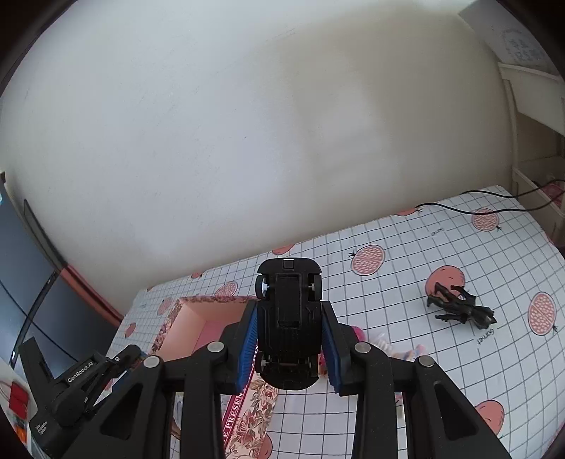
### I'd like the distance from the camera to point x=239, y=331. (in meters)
About 0.085 m.

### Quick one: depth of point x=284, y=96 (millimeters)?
About 360 mm.

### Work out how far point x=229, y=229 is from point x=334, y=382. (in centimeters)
About 53.6 cm.

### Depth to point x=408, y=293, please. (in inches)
About 11.9 in.

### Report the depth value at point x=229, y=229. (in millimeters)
About 570 mm.

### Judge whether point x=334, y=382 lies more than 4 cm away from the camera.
Yes.

